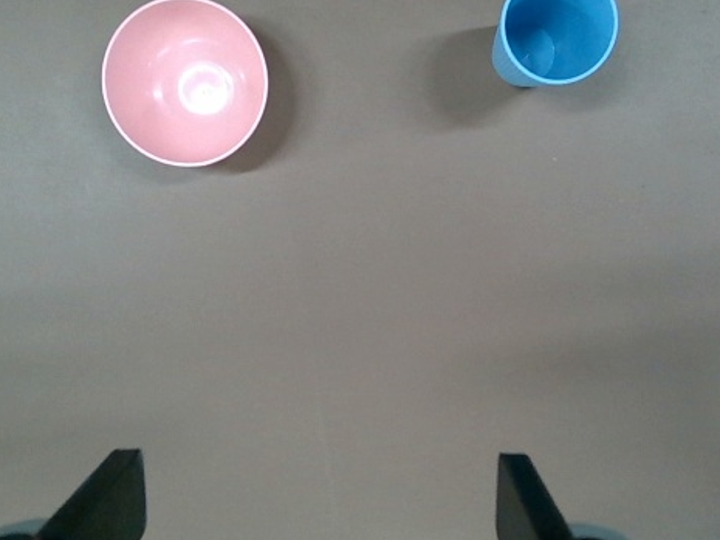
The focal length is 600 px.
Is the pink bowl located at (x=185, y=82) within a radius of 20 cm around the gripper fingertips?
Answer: Nope
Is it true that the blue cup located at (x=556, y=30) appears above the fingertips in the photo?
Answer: Yep.
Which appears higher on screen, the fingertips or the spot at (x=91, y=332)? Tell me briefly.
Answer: In the camera image, the spot at (x=91, y=332) appears higher than the fingertips.
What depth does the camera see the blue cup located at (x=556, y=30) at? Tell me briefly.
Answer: Maybe 50.1 cm.
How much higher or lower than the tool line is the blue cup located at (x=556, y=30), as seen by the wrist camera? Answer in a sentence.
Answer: Jog 20.3 cm up.
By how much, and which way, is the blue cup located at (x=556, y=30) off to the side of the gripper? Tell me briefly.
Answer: Roughly 17.4 cm right for the blue cup located at (x=556, y=30).
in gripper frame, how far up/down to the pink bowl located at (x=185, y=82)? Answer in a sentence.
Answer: The TCP, moving up or down in gripper coordinates to center on the pink bowl located at (x=185, y=82), needs to go 16.2 cm up.
